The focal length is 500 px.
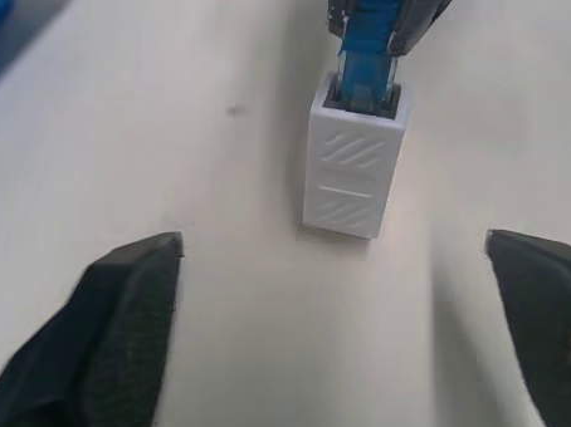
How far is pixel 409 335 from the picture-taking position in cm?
11.5

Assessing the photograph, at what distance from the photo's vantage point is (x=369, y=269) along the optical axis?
4.92 inches

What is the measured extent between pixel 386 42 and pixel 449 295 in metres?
0.062

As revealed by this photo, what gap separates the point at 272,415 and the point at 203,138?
84 mm

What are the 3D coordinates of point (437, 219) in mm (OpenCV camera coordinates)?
(40, 1, 132)

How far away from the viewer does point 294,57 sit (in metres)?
0.173

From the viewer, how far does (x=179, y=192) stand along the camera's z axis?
0.140m

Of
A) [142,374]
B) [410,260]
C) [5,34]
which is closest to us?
[142,374]

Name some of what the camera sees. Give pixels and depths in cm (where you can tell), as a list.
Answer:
- blue cable [377,18]
- white coupler [351,156]: 10.8 cm

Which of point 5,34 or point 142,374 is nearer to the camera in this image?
point 142,374

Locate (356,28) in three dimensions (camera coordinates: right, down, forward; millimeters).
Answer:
(13, -35, 93)

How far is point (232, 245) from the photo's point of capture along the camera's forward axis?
0.129 meters

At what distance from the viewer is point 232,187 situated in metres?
0.140

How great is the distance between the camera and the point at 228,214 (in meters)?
0.135

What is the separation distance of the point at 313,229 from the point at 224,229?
24mm

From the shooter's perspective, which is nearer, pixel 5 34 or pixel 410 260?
pixel 410 260

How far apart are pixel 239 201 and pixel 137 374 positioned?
0.226 ft

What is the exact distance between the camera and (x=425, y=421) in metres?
0.104
